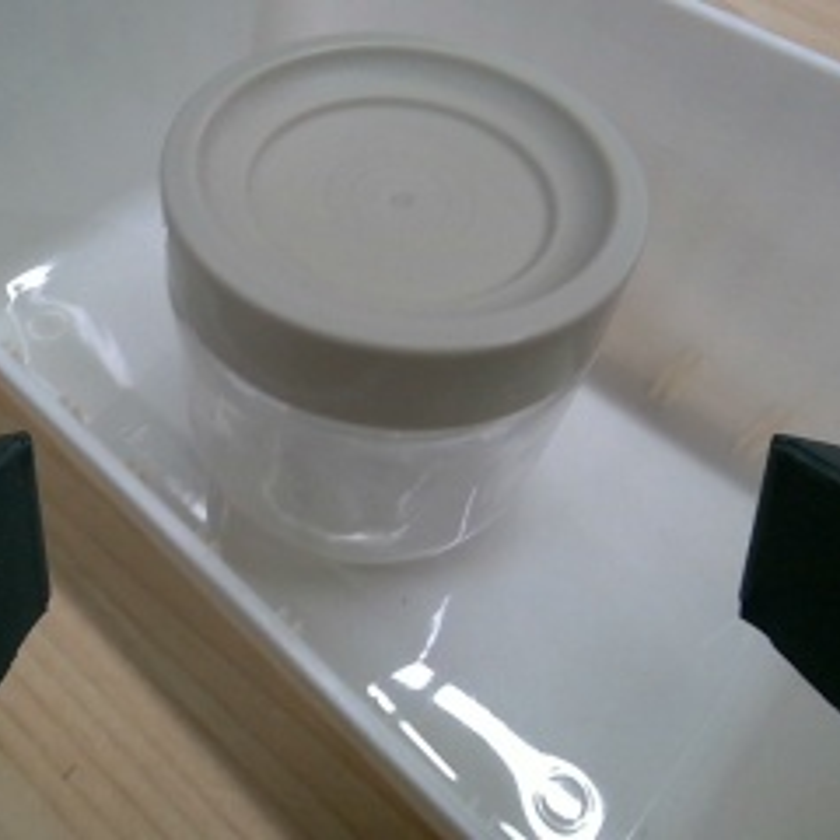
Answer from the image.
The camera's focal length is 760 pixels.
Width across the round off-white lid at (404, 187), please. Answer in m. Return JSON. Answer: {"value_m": 0.074}
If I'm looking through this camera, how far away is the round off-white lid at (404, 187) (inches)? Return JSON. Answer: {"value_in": 5.2}
